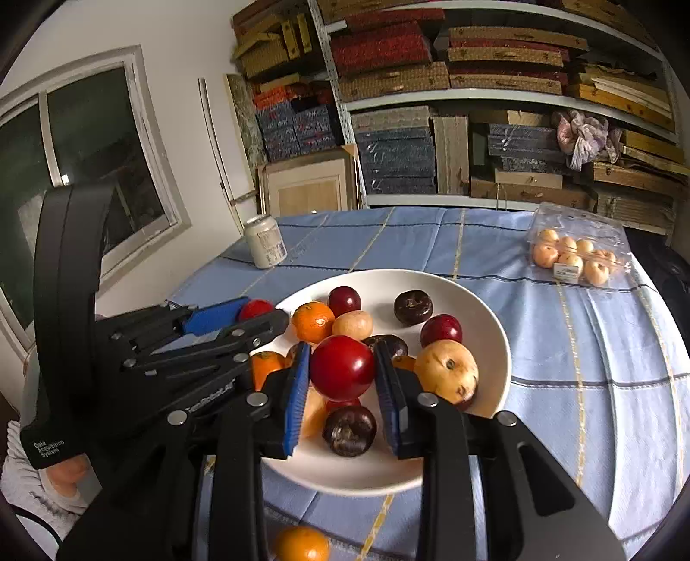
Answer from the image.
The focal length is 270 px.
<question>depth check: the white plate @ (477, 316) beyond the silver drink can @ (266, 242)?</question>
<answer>no</answer>
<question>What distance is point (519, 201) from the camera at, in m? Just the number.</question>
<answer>0.98</answer>
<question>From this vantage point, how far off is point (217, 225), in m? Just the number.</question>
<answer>1.39</answer>
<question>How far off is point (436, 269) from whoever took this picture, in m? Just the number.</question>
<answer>0.37</answer>
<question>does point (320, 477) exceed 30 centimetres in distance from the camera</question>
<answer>no</answer>
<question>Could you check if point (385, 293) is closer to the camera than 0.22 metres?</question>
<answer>no</answer>
